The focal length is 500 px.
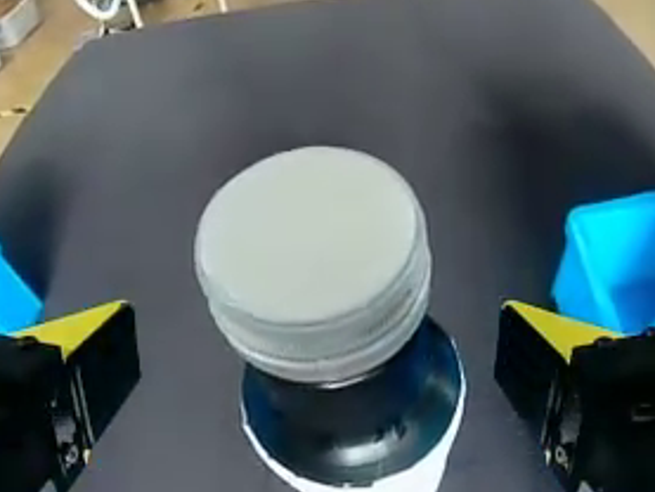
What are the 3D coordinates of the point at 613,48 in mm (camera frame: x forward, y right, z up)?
(423, 296, 189)

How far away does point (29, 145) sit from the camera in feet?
1.487

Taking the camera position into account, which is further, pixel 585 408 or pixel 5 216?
pixel 5 216

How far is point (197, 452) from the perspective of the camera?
0.825ft

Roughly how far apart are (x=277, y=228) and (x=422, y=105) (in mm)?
358

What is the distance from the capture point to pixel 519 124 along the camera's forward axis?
37.7 centimetres

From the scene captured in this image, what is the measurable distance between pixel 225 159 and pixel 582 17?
0.416 metres

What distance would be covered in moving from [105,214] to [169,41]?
28.5 centimetres

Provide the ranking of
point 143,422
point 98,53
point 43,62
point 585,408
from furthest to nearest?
1. point 43,62
2. point 98,53
3. point 143,422
4. point 585,408

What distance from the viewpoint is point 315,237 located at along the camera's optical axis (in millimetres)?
82

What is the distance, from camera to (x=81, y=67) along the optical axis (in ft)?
1.795

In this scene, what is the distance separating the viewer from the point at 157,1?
248.1cm

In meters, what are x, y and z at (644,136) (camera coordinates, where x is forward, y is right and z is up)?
(0.342, 0.258, 0.077)

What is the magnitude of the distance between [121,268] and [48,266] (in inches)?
2.69

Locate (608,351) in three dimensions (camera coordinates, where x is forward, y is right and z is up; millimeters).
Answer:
(76, 47, -20)

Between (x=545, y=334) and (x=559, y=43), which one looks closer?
(x=545, y=334)

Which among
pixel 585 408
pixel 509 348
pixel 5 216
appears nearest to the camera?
pixel 585 408

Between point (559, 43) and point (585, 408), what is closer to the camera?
point (585, 408)

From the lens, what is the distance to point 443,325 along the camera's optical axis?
28.3cm

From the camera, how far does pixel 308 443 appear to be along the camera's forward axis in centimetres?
11.4

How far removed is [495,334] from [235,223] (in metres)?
0.224

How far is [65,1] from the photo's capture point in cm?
275.6

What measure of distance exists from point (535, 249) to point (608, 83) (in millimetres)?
212
